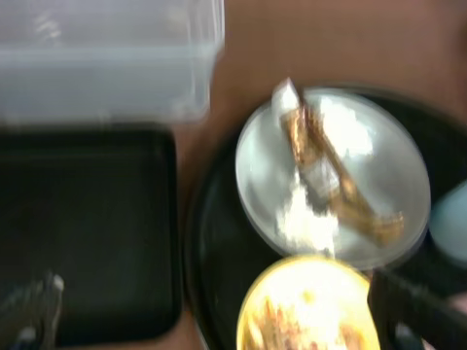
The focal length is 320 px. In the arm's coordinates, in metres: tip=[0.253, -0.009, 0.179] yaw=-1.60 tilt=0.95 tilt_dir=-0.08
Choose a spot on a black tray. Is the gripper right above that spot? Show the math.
Black tray: at (34, 203)
Going straight down, the gripper lands at: (200, 322)
Offset right in the image ~ -0.159 m
Offset up in the image ~ 0.099 m
Image right, in the arm's axes = (cos(yaw), sin(yaw)) = (cos(-1.60), sin(-1.60)) = (-0.029, -1.000)
Image up, in the arm's axes = (-sin(yaw), cos(yaw)) = (1.000, -0.029)
Move = offset right * image right + offset up * image up = -0.159 * (-0.029, -1.000) + 0.099 * (1.000, -0.029) = (0.104, 0.156) m
Goal = tip + move = (0.253, -0.009) + (0.104, 0.156) = (0.357, 0.147) m
Length of the move = sqrt(0.104**2 + 0.156**2) = 0.187 m
Lined up (within 0.02 m)? 0.187 >= 0.02, so no
